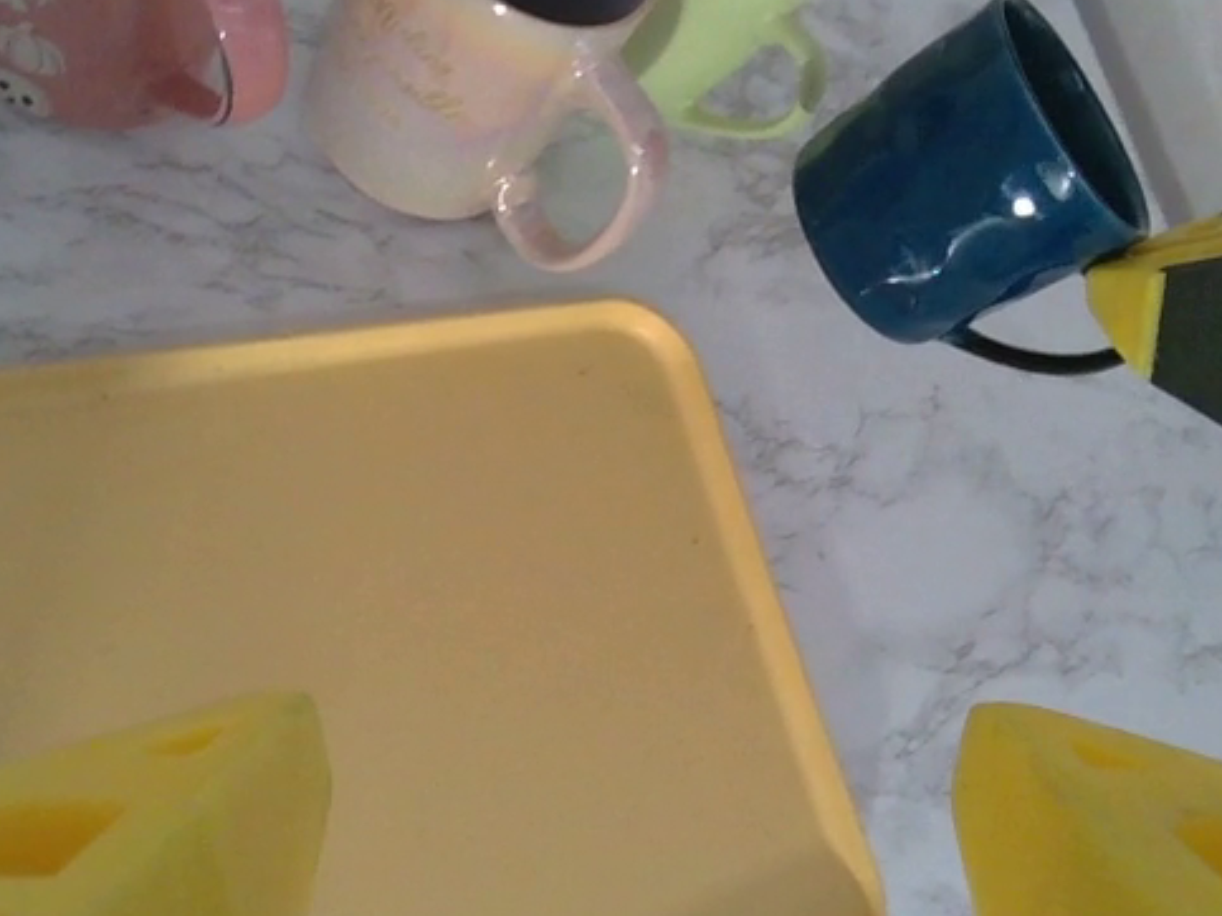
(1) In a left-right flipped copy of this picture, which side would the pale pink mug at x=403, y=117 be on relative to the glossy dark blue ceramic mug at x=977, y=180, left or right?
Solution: right
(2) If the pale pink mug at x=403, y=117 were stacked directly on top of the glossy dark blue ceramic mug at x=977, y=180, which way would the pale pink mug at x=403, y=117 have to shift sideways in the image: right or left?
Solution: right
